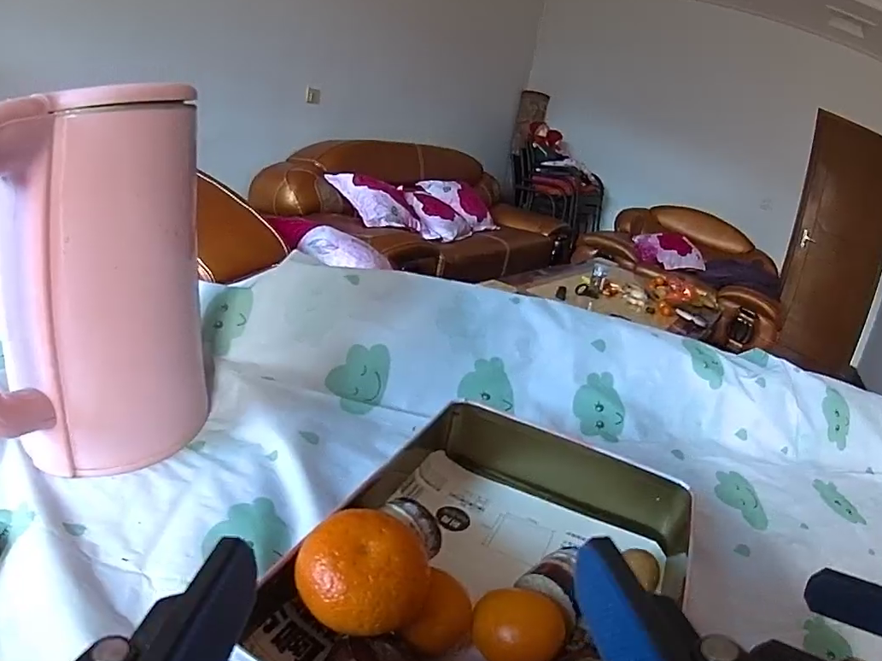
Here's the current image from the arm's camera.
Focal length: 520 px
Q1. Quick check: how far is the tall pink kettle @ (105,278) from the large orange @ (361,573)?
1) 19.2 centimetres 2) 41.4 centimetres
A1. 1

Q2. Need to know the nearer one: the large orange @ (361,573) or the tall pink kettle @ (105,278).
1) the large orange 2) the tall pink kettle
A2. 1

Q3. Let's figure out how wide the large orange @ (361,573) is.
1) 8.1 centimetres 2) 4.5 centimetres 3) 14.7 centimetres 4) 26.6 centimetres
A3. 2

